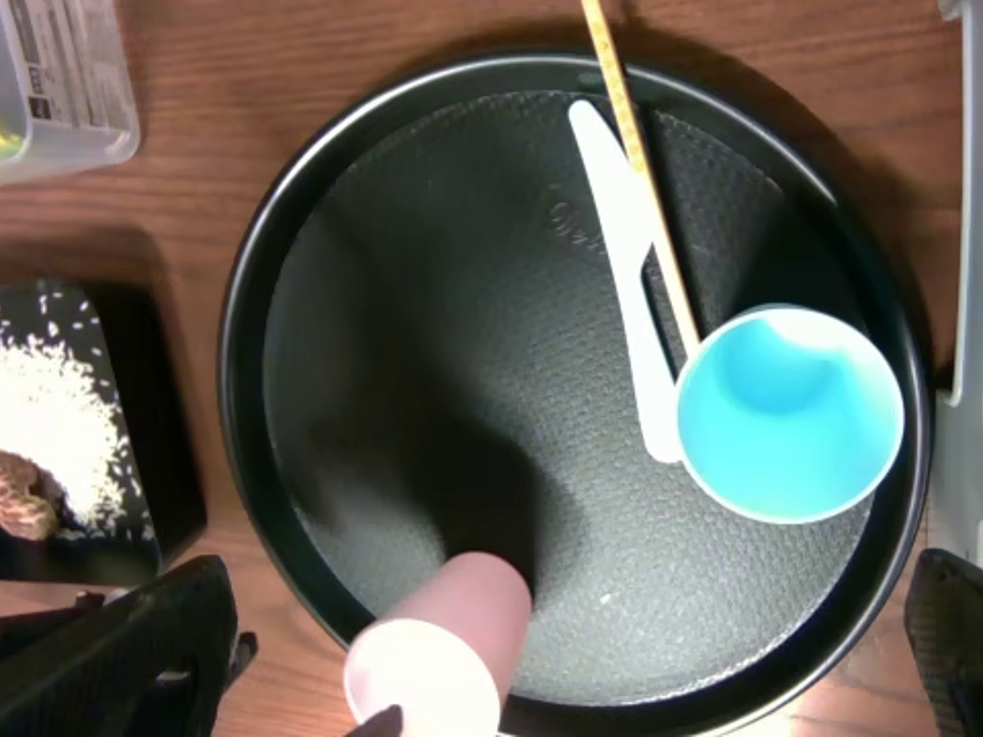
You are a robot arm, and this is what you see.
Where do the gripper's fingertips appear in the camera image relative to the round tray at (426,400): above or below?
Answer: Below
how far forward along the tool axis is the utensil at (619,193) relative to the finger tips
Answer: ~23.2 centimeters
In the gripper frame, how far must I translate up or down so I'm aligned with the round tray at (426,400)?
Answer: Down: 9.4 centimeters
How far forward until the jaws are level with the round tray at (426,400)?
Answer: ~24.5 centimeters
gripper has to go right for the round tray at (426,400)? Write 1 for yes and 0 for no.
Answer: 0
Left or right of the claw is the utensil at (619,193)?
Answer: Right
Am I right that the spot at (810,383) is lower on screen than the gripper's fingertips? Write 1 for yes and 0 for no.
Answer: 0
